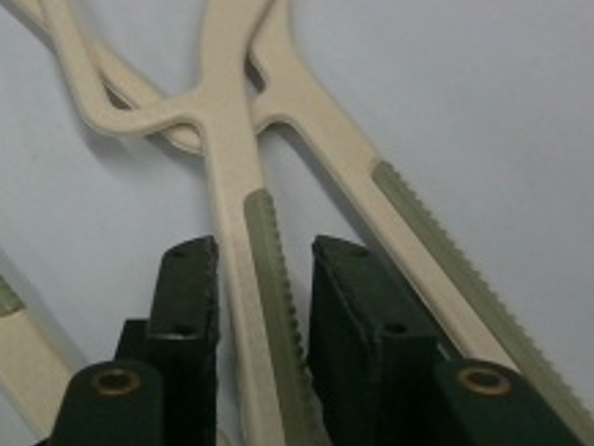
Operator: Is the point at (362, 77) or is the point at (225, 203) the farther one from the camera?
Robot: The point at (362, 77).
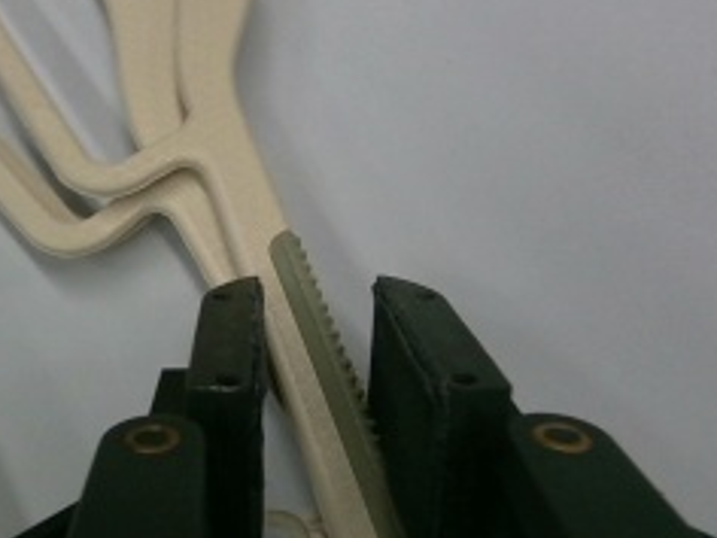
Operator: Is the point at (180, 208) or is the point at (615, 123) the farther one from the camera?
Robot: The point at (615, 123).
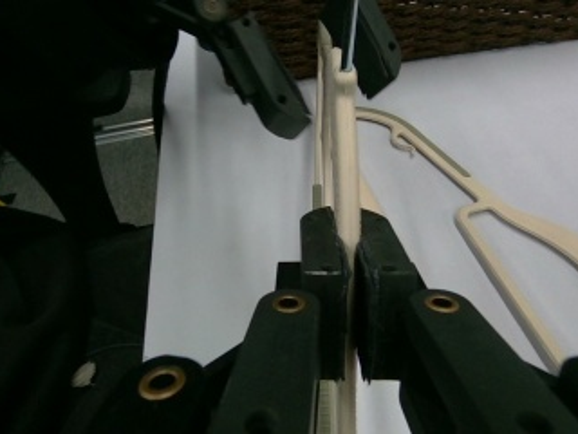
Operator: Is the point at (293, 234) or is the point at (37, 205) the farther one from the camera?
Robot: The point at (37, 205).
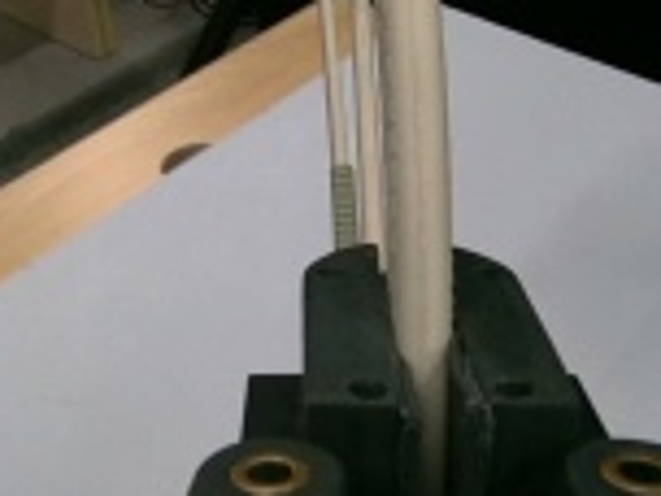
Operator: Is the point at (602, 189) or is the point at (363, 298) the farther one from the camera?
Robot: The point at (602, 189).
